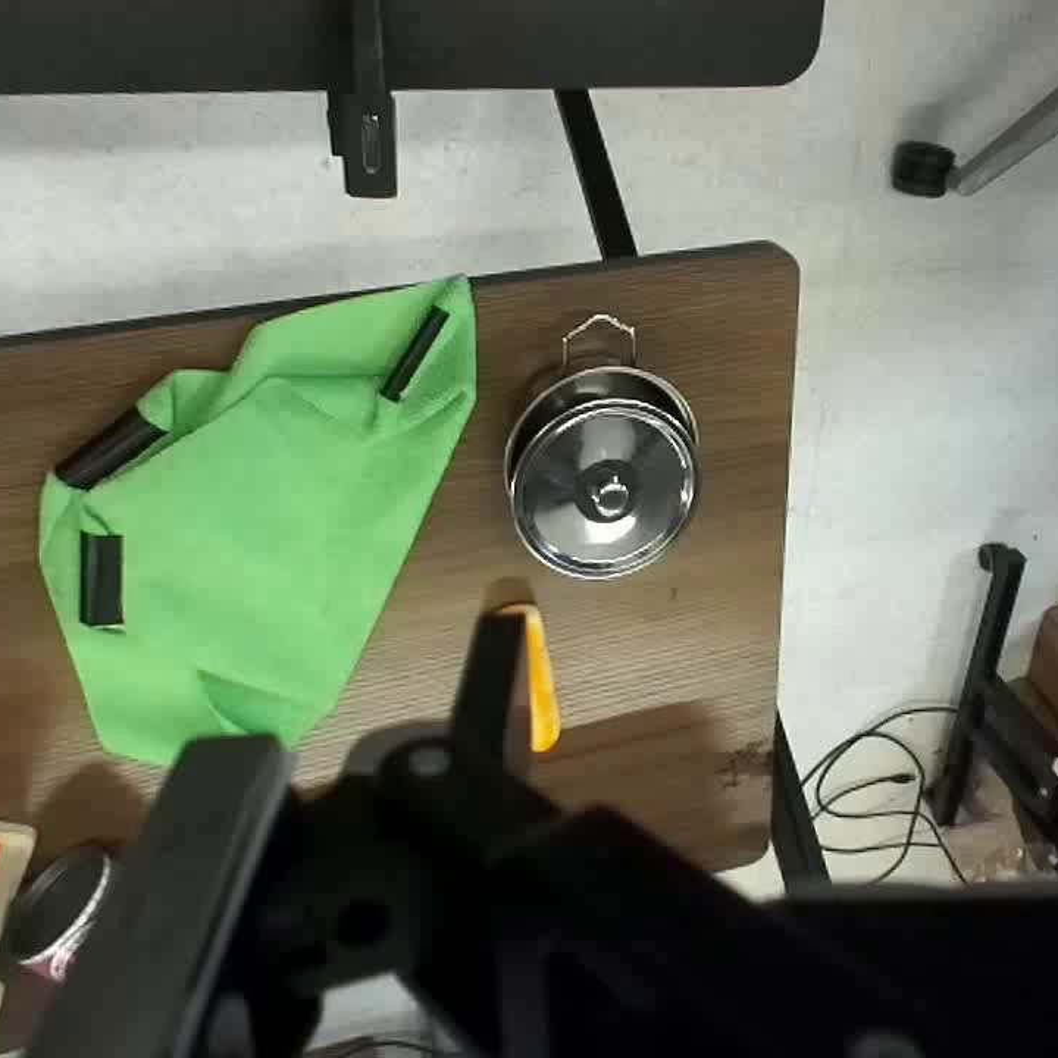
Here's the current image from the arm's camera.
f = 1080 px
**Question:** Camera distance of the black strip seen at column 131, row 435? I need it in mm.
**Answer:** I'd say 480 mm.

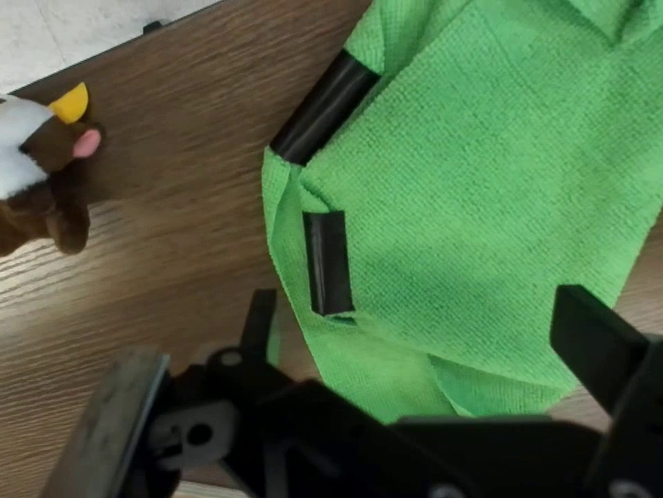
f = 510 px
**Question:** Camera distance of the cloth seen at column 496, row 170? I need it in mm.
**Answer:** I'd say 209 mm.

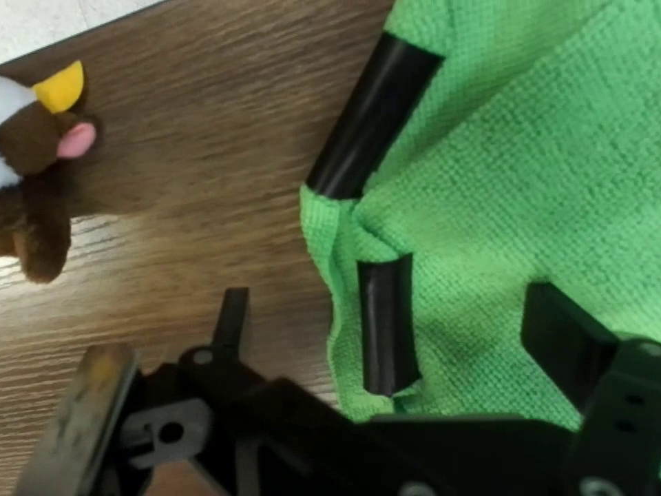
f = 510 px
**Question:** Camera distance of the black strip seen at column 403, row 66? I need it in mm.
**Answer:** I'd say 134 mm.

